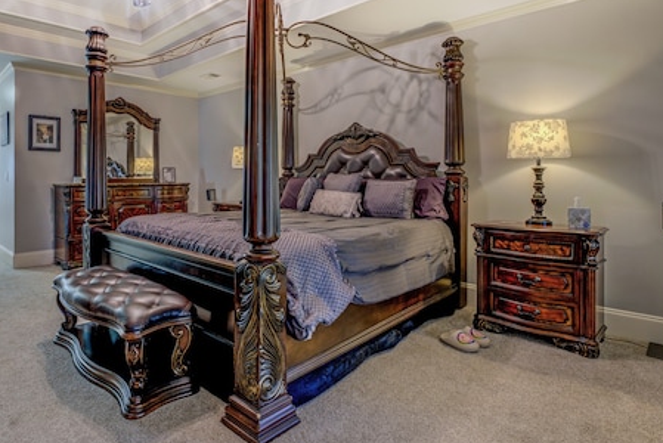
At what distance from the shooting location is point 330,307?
218 centimetres

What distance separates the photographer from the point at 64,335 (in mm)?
2654

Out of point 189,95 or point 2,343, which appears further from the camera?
point 189,95

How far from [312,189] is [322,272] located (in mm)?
2065

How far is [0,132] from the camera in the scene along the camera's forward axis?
16.9 feet

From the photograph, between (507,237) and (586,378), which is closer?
(586,378)

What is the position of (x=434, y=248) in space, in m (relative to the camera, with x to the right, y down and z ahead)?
(0.75, 0.19, 3.31)

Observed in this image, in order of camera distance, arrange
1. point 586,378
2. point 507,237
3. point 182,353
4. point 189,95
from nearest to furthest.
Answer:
point 182,353
point 586,378
point 507,237
point 189,95

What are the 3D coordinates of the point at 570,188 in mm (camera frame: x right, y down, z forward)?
(1780, -267, 3420)

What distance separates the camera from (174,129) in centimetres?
633

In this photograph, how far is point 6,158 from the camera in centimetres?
498

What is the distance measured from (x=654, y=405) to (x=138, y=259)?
299cm

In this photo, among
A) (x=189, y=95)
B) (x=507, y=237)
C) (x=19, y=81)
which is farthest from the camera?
(x=189, y=95)

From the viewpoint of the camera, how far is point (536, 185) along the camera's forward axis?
3.25 m

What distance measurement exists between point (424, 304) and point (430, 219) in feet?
2.30

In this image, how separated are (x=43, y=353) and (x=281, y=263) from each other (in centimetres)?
184

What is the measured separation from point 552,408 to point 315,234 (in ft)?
4.74

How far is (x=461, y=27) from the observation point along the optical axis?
376 centimetres

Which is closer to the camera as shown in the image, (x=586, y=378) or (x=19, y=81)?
(x=586, y=378)

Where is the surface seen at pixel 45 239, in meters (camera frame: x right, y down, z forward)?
(-3.69, 0.24, 5.03)

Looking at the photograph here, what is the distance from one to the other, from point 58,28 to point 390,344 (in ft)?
15.5

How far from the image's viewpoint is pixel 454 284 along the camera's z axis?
371 centimetres

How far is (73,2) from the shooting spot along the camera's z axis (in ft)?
13.0
